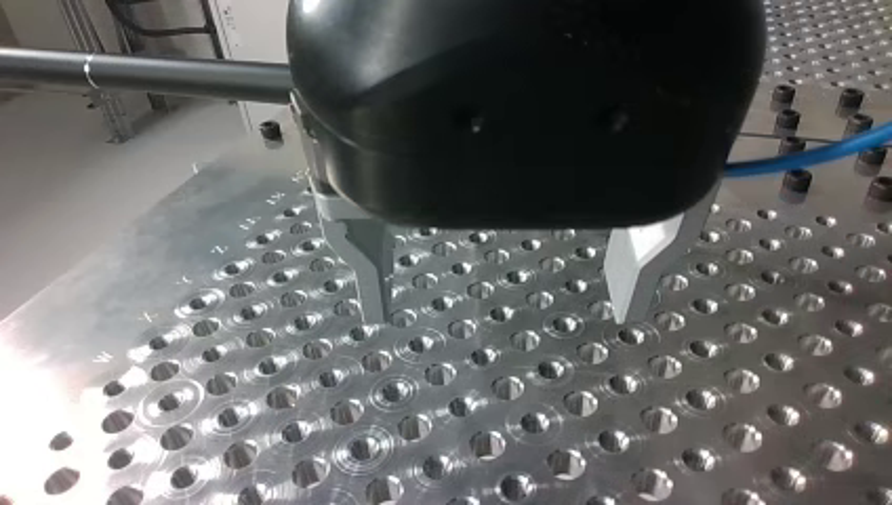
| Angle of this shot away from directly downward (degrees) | 55° |
